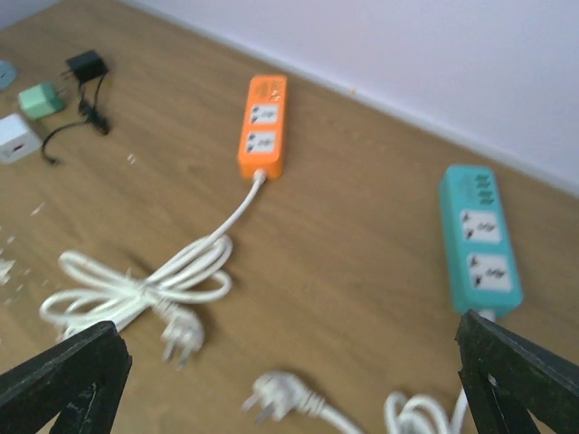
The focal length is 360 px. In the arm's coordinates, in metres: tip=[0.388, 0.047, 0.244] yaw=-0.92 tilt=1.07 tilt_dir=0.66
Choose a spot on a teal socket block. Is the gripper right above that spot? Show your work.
Teal socket block: pixel (485, 284)
Going straight down, the gripper lands at: (299, 421)
Gap right in the picture ≈ 0.167 m
Gap up in the picture ≈ 0.103 m
Picture right, in the arm's axes = (cos(yaw), sin(yaw)) = (cos(-0.92), sin(-0.92)) = (0.606, -0.796)
Picture up, in the arm's axes = (-sin(yaw), cos(yaw)) = (0.796, 0.606)
Move = gap right · picture right + gap up · picture up = 0.167 · (0.606, -0.796) + 0.103 · (0.796, 0.606) = (0.183, -0.071) m
Goal = tip + move = (0.388, 0.047) + (0.183, -0.071) = (0.571, -0.024) m
Distance to move = √(0.183² + (-0.071)²) = 0.196 m
Lined up (within 0.02 m)? 0.196 ≥ 0.02, so no
